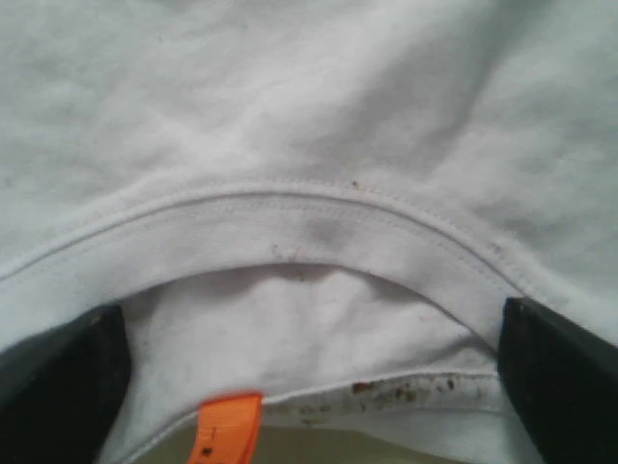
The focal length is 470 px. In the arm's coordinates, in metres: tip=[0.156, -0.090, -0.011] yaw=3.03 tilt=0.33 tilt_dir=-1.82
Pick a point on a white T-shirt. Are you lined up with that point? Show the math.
White T-shirt: at (412, 154)
Going straight down, the gripper lands at: (313, 337)
Gap right in the picture ≈ 0.027 m
Gap up in the picture ≈ 0.046 m
Picture right, in the arm's axes = (cos(yaw), sin(yaw)) = (cos(3.03), sin(3.03)) = (-0.994, 0.111)
Picture up, in the arm's axes = (-sin(yaw), cos(yaw)) = (-0.111, -0.994)
Move = gap right × picture right + gap up × picture up = 0.027 × (-0.994, 0.111) + 0.046 × (-0.111, -0.994) = (-0.032, -0.043) m
New position = tip + move = (0.156, -0.090) + (-0.032, -0.043) = (0.124, -0.133) m
Length of the move = √((-0.032)² + (-0.043)²) = 0.054 m
Lined up (within 0.02 m)? 0.054 ≥ 0.02, so no
